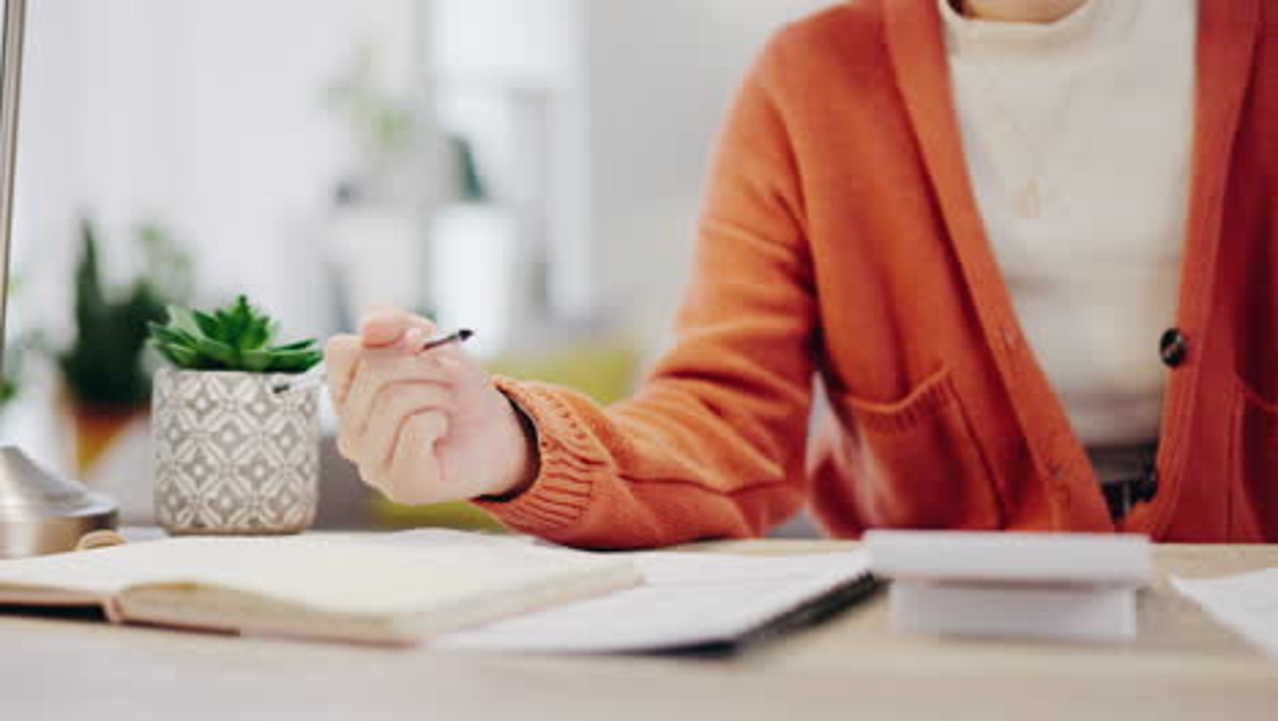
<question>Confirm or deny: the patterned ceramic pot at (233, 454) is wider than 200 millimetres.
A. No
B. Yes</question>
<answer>A</answer>
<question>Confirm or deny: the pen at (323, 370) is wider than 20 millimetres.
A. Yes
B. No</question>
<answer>B</answer>
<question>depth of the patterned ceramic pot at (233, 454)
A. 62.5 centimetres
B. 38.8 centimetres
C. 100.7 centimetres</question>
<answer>C</answer>
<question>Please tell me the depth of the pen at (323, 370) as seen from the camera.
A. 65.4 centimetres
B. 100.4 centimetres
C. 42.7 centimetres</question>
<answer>B</answer>
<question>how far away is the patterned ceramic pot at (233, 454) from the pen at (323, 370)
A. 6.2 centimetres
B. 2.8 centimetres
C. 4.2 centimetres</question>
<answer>A</answer>
